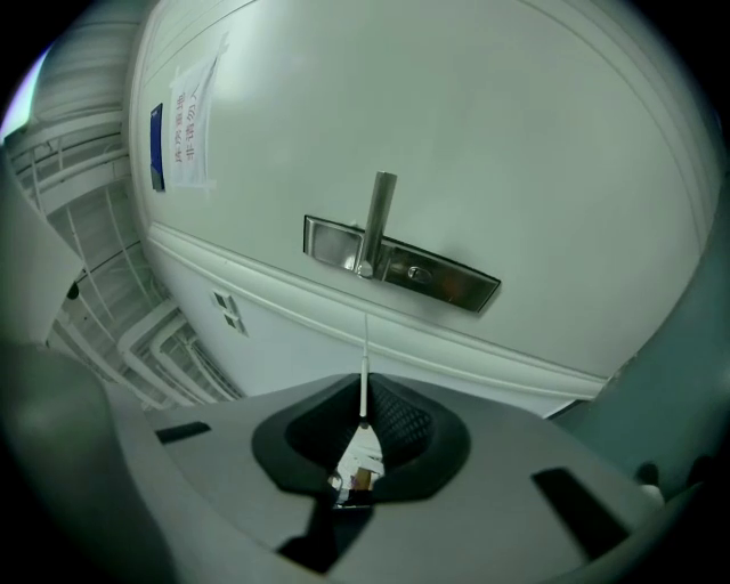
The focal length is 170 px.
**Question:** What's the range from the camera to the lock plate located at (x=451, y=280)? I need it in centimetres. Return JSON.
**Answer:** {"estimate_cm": 25.2}

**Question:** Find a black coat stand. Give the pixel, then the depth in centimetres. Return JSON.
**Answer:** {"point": null, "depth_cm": null}

